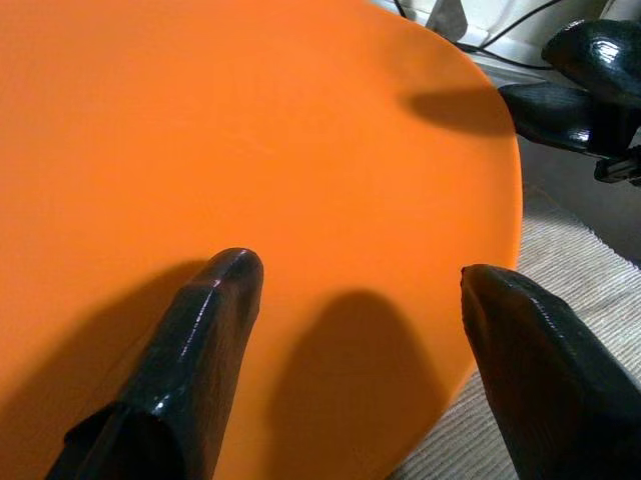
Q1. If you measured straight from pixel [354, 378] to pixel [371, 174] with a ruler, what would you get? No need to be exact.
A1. ~0.08 m.

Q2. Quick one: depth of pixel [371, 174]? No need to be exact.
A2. ~0.15 m.

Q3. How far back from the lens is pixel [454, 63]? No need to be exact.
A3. ~0.19 m.

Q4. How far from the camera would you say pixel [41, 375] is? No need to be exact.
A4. ~0.08 m.

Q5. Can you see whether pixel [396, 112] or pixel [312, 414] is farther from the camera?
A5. Pixel [396, 112].

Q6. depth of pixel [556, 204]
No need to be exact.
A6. ~0.22 m.

